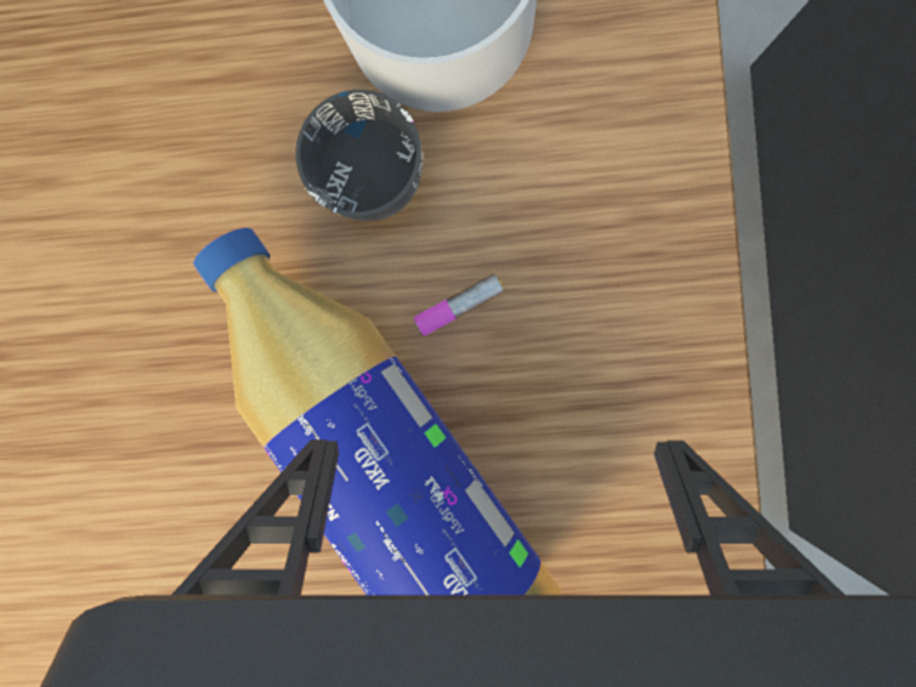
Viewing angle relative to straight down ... 4°
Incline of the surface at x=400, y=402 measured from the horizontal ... 55°
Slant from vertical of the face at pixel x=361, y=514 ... 78°
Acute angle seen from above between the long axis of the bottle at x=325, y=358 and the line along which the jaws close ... 54°
